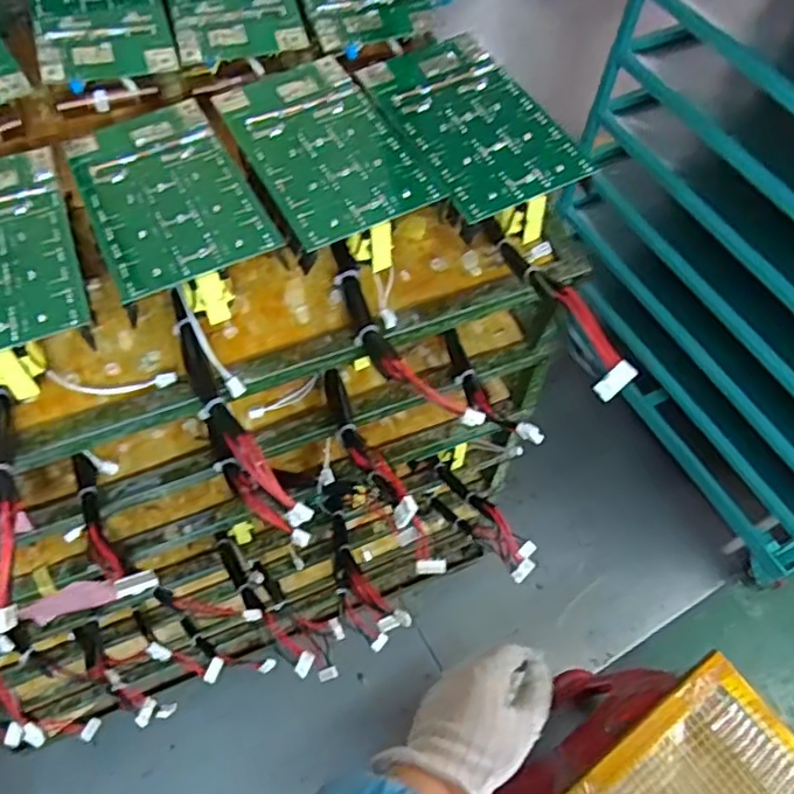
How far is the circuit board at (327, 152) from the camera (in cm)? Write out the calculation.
Edges: (278, 72), (375, 225)
True span ≈ 15.7 cm
Apparent span = sqrt((375 - 278)^2 + (225 - 72)^2) = 181 px
Focal length ≈ 670 px
Depth = focal length * true span / apparent span = 670 * 15.7 / 181 = 58.1 cm
